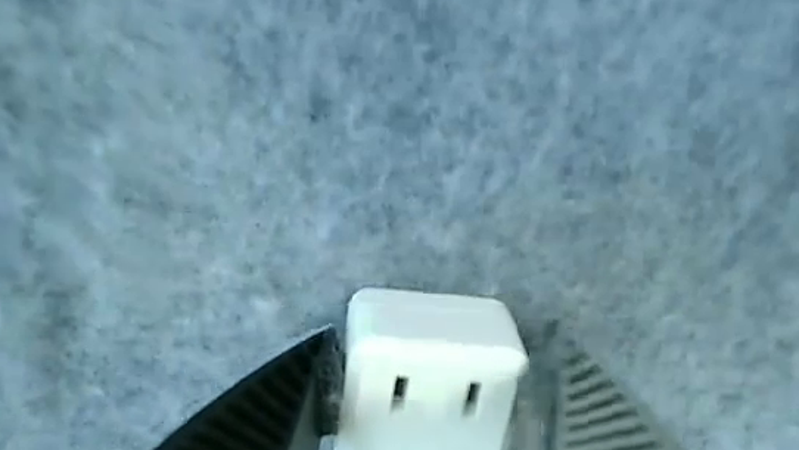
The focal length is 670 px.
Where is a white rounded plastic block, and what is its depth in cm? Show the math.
Position in the image: (437, 362)
Endpoints: (340, 420), (504, 436)
Size in pixels = sqrt((504 - 340)^2 + (436 - 420)^2) = 165 px
Actual size ≈ 2.8 cm
Distance = focal length * actual size / size in pixels = 670 * 2.8 / 165 = 11.4 cm
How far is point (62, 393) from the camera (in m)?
0.126
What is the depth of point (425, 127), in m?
0.103
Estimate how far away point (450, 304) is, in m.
0.115
